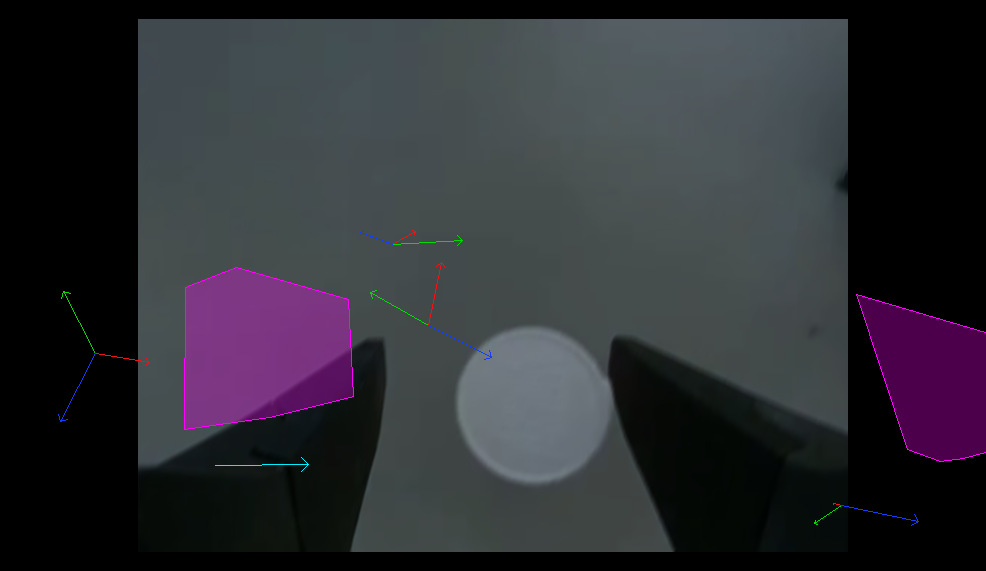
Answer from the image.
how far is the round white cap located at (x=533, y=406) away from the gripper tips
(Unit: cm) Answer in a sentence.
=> From the end effector fingertips to the round white cap located at (x=533, y=406) it is 2.2 centimeters.
